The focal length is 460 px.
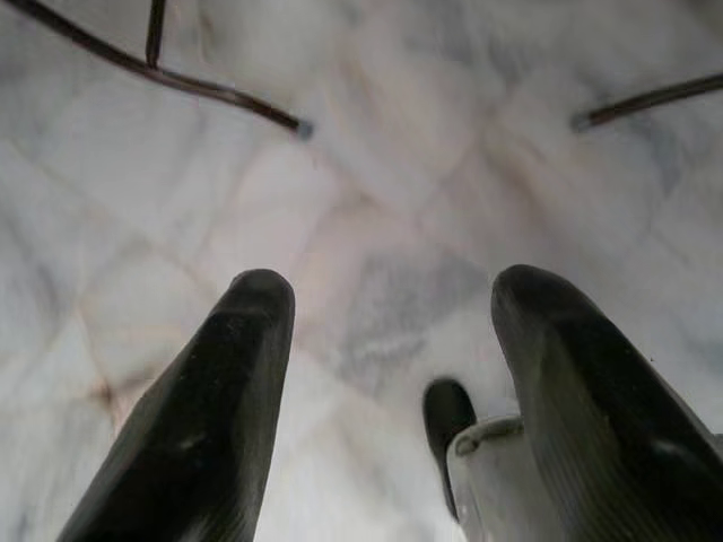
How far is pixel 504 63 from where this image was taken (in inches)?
30.43

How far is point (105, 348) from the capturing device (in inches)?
26.92

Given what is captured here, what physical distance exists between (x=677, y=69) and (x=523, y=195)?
41.1cm

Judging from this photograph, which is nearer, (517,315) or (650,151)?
(517,315)

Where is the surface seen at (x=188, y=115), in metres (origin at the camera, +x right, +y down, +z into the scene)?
(-0.300, -0.261, 0.769)

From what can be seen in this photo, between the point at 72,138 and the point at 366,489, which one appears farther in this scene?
the point at 72,138

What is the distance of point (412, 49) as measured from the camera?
771 millimetres

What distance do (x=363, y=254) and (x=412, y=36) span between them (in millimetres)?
394

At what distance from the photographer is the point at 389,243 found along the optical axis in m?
0.687

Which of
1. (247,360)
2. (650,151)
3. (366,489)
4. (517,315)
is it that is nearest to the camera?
(247,360)

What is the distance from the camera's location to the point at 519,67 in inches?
30.50

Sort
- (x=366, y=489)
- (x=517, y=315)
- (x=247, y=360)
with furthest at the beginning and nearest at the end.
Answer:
(x=366, y=489), (x=517, y=315), (x=247, y=360)

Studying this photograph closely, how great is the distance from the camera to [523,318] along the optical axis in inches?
3.36

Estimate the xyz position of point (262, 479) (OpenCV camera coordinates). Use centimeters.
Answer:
(-1.7, 3.5, 7.6)

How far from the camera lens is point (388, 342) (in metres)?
0.662

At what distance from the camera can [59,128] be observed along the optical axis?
2.699 ft

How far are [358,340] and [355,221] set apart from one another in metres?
0.176

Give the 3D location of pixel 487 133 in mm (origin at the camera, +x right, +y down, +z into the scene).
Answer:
(189, -217, 724)

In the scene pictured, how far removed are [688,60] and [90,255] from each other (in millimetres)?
1071

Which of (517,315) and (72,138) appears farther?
(72,138)

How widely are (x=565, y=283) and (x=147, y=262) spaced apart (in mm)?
725

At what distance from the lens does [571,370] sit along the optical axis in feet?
0.220

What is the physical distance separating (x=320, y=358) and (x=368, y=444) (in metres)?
0.136
